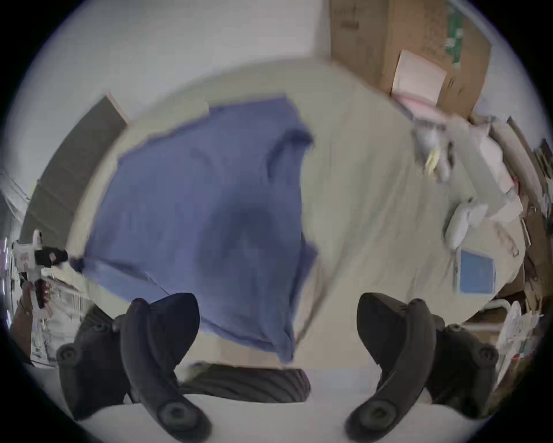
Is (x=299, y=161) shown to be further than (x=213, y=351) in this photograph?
Yes

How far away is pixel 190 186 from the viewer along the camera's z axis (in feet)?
0.87

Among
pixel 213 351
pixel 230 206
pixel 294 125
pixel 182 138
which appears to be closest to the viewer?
pixel 213 351

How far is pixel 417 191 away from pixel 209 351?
376 mm

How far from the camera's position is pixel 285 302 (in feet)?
0.54

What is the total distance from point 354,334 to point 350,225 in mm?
132

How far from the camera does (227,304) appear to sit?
0.562ft

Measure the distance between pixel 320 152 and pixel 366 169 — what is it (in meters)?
0.08

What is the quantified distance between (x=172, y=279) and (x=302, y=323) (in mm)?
180

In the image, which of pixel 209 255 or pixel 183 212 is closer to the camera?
pixel 209 255

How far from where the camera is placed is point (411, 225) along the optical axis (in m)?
0.18

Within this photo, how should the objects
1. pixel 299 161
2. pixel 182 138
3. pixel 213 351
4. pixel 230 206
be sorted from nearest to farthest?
pixel 213 351, pixel 230 206, pixel 299 161, pixel 182 138

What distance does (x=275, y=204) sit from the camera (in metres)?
0.22

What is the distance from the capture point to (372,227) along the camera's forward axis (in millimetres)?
188

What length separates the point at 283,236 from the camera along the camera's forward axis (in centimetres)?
19.9

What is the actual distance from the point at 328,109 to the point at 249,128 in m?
0.19

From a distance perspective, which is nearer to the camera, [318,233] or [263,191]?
[318,233]

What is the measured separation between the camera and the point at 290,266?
18.3cm

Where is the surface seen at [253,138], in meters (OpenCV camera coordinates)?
(-0.044, -0.160, 0.288)

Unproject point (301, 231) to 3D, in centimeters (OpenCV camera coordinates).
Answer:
(3.1, 1.2, 20.2)

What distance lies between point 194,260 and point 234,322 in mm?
97

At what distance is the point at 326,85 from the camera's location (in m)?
0.38

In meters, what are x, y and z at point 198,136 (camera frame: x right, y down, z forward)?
(-0.193, -0.210, 0.338)
